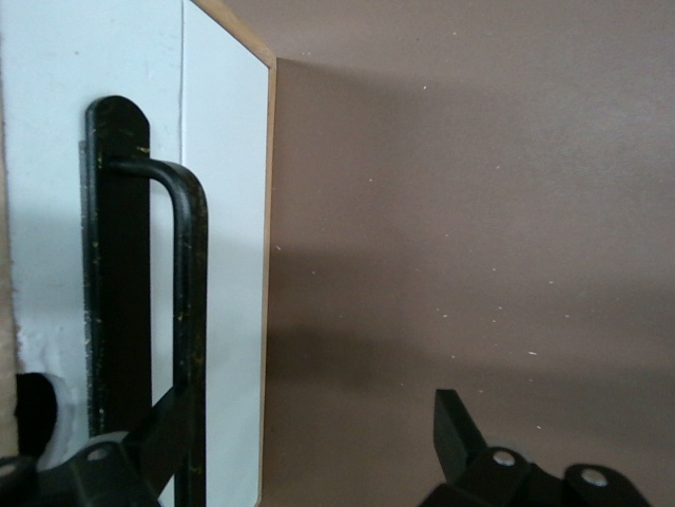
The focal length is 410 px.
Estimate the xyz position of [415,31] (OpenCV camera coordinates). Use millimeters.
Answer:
(49, -148, 266)

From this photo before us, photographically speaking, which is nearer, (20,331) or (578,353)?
(20,331)

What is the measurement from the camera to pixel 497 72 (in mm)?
258

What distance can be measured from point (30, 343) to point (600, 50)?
0.32 meters

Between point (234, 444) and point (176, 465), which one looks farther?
point (234, 444)

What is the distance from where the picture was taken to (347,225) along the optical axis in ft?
0.95

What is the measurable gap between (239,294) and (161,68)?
0.456ft

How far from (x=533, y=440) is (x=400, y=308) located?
129 mm

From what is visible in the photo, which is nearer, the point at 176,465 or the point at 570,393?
the point at 176,465

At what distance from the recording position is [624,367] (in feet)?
0.86

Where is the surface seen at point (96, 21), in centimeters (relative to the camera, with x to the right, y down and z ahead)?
(-8.1, -7.9, 13.5)

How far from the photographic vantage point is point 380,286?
29.1 centimetres

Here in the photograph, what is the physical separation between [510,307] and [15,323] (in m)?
0.26

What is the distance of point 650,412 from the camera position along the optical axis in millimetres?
263

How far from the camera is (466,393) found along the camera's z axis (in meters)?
0.29

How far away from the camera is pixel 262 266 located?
294 mm

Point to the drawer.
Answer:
(227, 264)

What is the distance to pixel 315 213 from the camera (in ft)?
0.97
